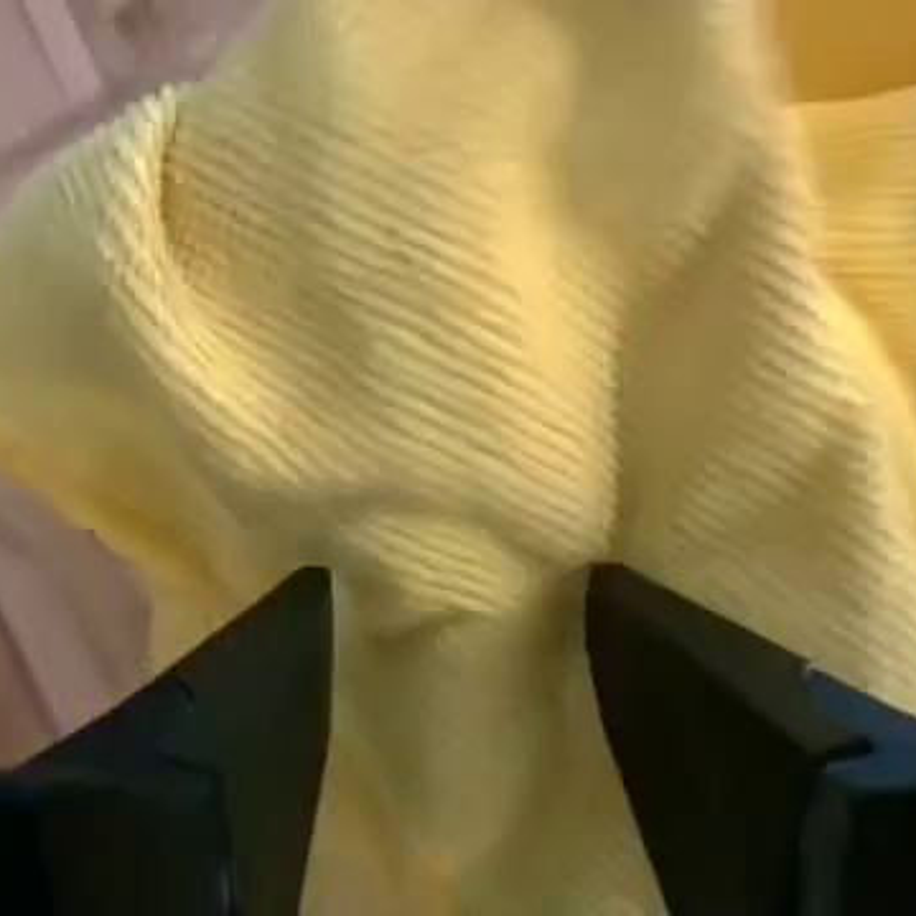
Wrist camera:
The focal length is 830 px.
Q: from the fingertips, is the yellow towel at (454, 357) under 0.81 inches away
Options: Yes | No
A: No
